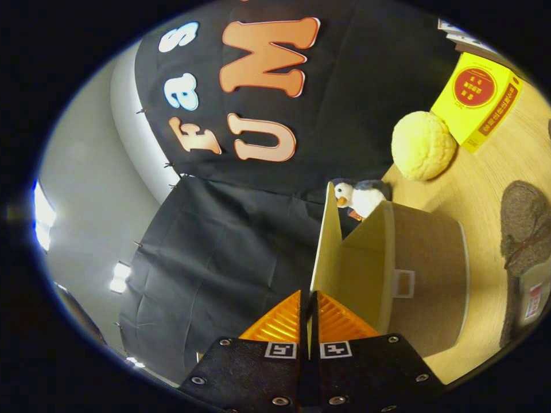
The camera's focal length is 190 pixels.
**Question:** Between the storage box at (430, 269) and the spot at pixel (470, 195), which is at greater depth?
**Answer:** the spot at pixel (470, 195)

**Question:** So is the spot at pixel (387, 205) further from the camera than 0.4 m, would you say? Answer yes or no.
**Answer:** no

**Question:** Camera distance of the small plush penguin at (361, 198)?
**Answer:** approximately 0.521 m

